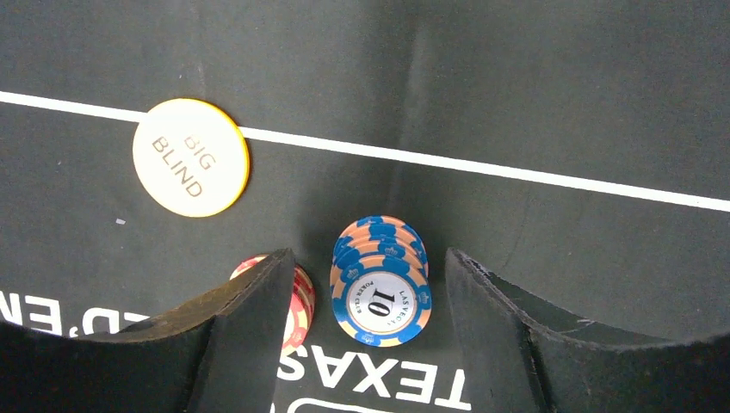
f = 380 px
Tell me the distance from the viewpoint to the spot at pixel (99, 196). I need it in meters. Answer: 0.164 m
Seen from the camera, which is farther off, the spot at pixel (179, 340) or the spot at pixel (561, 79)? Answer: the spot at pixel (561, 79)
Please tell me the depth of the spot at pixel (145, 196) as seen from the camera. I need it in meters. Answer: 0.162 m
